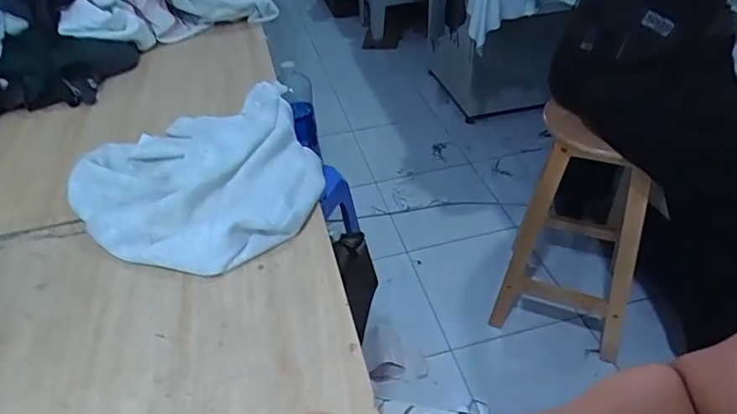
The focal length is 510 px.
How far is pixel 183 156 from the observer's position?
0.741 meters

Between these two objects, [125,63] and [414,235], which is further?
[414,235]

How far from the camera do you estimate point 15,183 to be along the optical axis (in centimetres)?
75.6

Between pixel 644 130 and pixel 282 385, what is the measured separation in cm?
89.7

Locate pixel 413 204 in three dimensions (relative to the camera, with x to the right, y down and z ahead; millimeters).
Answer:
(164, -11, 1852)

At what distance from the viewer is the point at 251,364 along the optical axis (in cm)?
51.9

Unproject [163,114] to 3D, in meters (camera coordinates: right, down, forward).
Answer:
(-0.398, -0.180, 0.984)

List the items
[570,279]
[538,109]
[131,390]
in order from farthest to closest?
1. [538,109]
2. [570,279]
3. [131,390]

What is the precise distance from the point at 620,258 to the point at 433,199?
0.789 m

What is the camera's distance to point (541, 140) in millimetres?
2060

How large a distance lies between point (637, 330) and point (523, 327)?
353 mm

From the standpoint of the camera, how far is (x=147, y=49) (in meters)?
1.058

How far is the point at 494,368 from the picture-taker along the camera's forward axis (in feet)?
4.453

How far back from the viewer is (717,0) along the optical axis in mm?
859

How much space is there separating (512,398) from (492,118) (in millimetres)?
1241

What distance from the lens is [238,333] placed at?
21.41 inches

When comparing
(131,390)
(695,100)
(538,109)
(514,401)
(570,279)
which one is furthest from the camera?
(538,109)

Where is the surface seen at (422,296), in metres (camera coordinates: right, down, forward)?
(0.164, 0.271, 1.541)

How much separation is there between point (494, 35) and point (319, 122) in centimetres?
80.5

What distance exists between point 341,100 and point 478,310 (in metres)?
1.169

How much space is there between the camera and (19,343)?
21.61 inches

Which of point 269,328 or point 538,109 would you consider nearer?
point 269,328

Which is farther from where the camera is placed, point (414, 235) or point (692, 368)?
point (414, 235)
